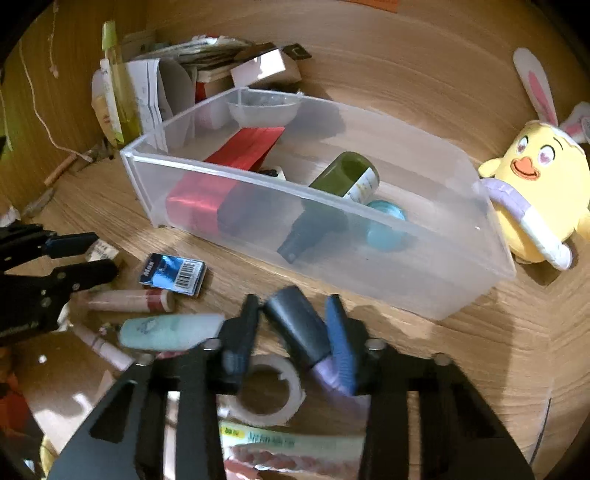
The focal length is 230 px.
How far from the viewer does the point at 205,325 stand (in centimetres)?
11.7

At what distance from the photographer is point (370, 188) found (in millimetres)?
157

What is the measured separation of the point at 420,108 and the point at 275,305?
0.31 meters

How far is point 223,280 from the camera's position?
0.497ft

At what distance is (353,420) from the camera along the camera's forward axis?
0.10 meters

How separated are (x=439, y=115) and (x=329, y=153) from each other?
0.594ft

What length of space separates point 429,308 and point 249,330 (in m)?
0.12

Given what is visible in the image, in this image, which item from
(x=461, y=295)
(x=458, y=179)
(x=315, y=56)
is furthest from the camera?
(x=315, y=56)

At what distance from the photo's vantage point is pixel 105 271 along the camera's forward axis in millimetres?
124

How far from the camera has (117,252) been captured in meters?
0.14

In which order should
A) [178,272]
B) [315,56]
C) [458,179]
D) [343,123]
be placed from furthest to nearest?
1. [315,56]
2. [343,123]
3. [458,179]
4. [178,272]

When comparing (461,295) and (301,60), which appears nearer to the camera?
(461,295)

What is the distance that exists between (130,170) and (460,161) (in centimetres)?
28.8

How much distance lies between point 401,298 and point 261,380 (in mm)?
101

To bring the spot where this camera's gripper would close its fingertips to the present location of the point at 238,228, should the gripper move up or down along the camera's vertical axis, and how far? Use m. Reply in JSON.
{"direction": "up", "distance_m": 0.047}

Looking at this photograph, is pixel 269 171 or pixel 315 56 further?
pixel 315 56

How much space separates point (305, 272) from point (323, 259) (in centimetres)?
2.3

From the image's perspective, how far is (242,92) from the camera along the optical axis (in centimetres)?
20.9

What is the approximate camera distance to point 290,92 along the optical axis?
0.26 meters

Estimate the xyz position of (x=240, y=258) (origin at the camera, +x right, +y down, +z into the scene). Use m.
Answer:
(-0.037, 0.009, 0.164)

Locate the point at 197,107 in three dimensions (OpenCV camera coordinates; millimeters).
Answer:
(-82, -122, 163)

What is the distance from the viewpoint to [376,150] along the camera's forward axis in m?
0.21

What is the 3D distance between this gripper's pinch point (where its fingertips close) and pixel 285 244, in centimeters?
3.8

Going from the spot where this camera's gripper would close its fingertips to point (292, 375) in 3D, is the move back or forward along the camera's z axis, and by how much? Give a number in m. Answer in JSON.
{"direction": "back", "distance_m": 0.030}

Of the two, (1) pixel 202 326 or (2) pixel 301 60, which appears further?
(2) pixel 301 60

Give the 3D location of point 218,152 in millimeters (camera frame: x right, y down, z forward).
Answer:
(-68, -87, 195)

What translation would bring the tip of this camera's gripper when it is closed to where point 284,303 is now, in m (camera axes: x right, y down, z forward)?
(-0.004, -0.008, -0.020)
